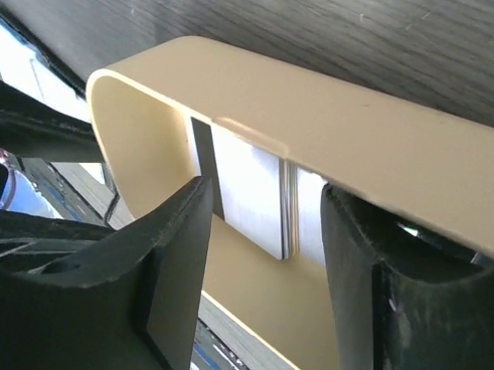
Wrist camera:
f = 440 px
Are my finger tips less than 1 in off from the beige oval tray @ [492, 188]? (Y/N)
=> N
